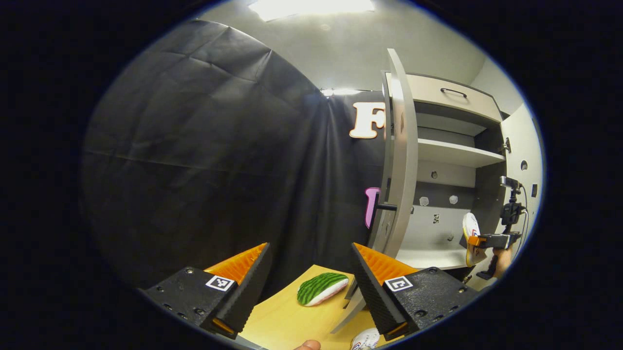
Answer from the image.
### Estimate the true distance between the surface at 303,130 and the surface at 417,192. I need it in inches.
28.1in.

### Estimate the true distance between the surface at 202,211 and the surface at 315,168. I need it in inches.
30.7in.

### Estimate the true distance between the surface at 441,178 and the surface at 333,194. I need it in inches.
28.7in.

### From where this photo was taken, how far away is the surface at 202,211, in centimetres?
36.9cm.

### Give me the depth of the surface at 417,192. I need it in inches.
21.7in.

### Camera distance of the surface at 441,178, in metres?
0.509m.

